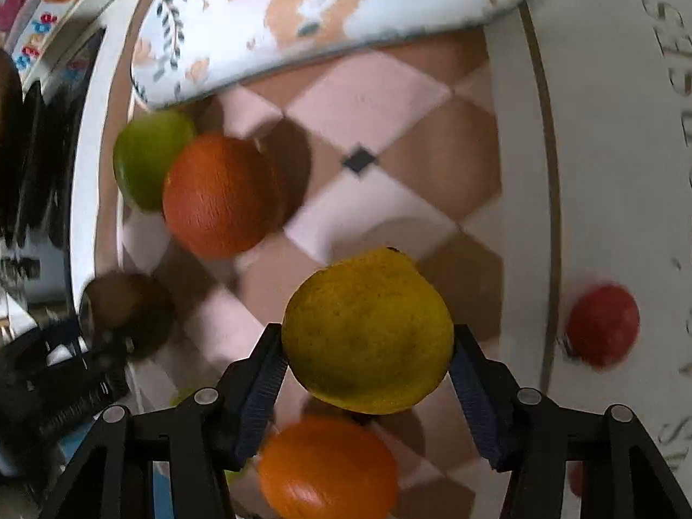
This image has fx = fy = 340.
Question: The lemon located at (x=367, y=330) less wide than 3 cm?
Answer: No.

